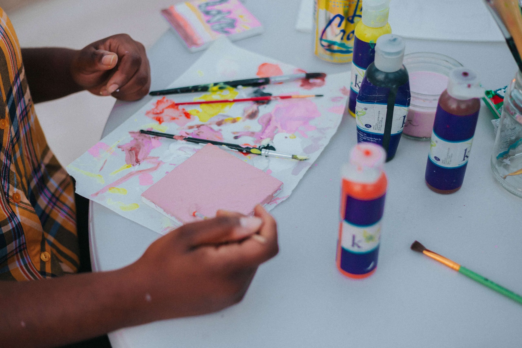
Which one is closer up, the clear glass jar located at column 425, row 91 or the purple label paint bottle located at column 361, row 211? Reply in plain English. The purple label paint bottle is nearer.
The white flip-top cap located at column 365, row 162: how wide? Reply in plain English. Looks like 3.7 centimeters.
How long is the clear glass jar located at column 425, row 91 from one end to the other? Reply in plain English. I'd put the clear glass jar located at column 425, row 91 at 10.1 centimeters.
open gripper how much for the purple label paint bottle located at column 361, row 211? Reply in plain English. About 3.5 centimeters, judging by the image.
camera to the white flip-top cap located at column 365, row 162 distance pls
Reply in plain English. Estimated at 51.9 centimeters.
